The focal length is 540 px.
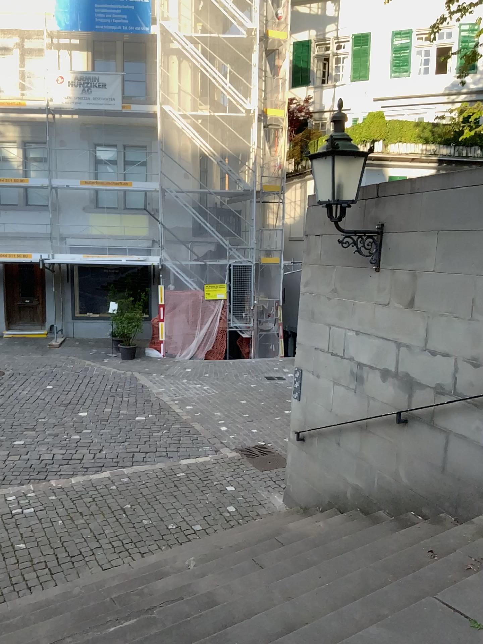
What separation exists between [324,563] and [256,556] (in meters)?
0.74

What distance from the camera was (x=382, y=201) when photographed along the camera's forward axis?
4578 millimetres

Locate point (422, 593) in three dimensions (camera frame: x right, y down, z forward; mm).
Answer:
(808, 1237, 2389)

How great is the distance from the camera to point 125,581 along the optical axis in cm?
400

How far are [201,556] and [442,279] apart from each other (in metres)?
2.82

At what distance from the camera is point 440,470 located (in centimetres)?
396

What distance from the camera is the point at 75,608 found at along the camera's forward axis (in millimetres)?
3568

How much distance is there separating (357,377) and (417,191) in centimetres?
175

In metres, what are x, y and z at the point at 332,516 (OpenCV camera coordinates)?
(0.79, 1.74, 4.66)

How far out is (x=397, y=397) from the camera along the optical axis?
173 inches

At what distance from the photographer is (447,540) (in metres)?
3.26

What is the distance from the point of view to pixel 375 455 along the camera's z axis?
15.2 feet

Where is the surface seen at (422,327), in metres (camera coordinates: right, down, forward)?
(1.40, 0.09, 4.14)

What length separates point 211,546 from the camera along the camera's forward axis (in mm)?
4531

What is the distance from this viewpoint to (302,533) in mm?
4203
